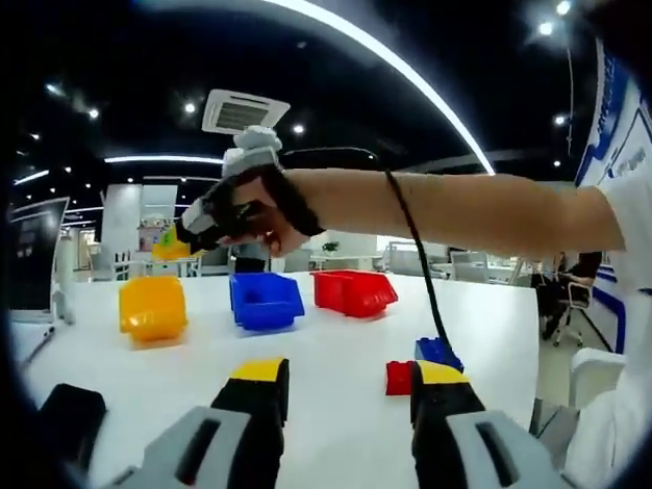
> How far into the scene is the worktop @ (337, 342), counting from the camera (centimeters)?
29.2 centimeters
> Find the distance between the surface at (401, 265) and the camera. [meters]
2.281 meters
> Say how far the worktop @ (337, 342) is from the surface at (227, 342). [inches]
6.3 inches
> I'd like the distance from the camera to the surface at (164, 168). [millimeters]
3567 millimeters
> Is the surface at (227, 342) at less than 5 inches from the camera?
nope
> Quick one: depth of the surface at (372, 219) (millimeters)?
192 millimeters
